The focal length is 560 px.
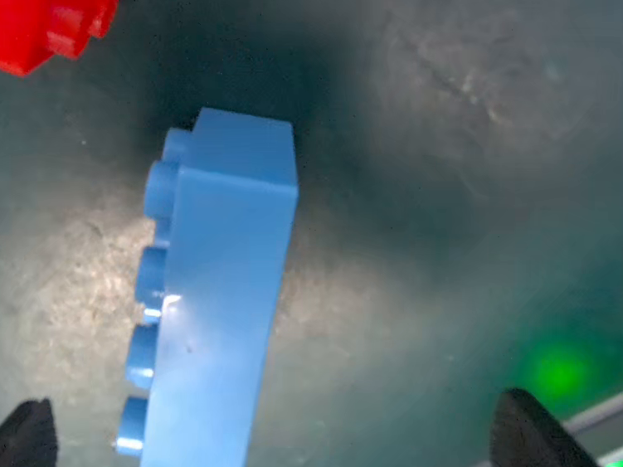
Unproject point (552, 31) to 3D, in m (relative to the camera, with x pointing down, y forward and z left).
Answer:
(-0.039, 0.114, -0.048)

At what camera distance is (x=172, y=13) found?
103 millimetres

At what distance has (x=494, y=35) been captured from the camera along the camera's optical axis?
113 mm

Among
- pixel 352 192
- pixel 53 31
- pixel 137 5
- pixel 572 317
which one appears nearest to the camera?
pixel 53 31

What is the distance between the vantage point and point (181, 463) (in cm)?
11.0

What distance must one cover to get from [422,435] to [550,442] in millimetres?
72

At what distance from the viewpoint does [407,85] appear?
0.379 feet

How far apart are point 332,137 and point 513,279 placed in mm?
55

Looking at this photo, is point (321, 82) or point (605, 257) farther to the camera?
point (605, 257)

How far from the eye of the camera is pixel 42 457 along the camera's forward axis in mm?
98

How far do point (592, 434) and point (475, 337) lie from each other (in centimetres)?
4.4

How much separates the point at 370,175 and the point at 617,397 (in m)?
0.087

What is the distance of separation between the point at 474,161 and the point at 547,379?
0.060 m

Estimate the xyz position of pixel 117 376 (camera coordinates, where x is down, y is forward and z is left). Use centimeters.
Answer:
(3.1, 14.0, 4.8)

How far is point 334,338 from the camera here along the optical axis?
0.467 ft

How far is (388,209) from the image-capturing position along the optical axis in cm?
12.8

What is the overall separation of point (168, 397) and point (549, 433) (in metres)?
0.060

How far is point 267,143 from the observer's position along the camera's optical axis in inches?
4.06

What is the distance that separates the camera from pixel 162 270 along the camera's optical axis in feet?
0.311

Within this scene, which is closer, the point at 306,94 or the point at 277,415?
the point at 306,94

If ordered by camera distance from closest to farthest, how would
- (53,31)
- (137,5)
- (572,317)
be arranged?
(53,31), (137,5), (572,317)

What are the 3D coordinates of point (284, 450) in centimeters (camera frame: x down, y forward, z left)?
(5.0, 15.6, 0.8)
